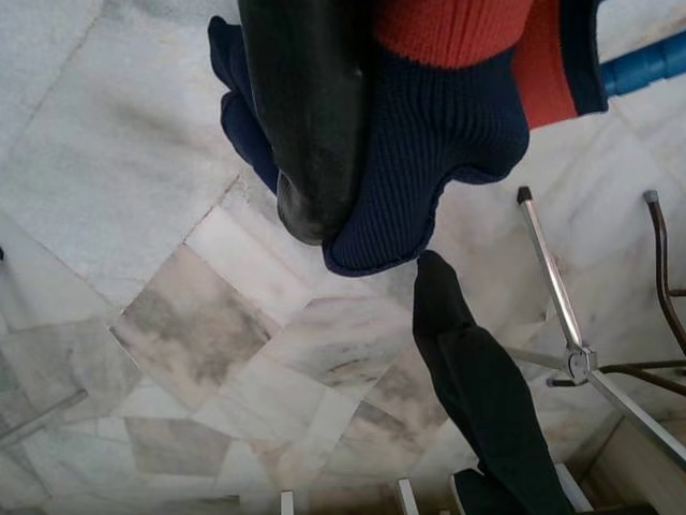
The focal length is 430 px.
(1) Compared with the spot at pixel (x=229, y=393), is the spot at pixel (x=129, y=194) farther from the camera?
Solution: No
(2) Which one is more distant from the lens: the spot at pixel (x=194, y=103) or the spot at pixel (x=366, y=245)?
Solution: The spot at pixel (x=194, y=103)
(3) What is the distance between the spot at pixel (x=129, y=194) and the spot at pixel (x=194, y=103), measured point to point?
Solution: Approximately 8.5 in
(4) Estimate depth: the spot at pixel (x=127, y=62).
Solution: Approximately 26.9 in
